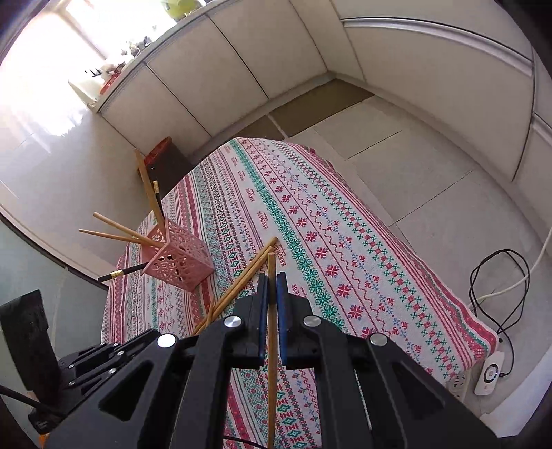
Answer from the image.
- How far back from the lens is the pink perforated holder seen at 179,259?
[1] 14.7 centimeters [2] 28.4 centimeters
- [2] 28.4 centimeters
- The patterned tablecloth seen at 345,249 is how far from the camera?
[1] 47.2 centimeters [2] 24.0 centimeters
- [2] 24.0 centimeters
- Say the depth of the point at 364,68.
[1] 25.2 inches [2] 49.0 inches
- [1] 25.2 inches
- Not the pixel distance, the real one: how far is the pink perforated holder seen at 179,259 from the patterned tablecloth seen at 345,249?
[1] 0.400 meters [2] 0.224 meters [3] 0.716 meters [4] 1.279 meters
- [2] 0.224 meters
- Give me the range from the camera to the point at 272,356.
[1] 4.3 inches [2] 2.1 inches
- [1] 4.3 inches
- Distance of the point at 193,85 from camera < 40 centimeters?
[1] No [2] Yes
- [1] No
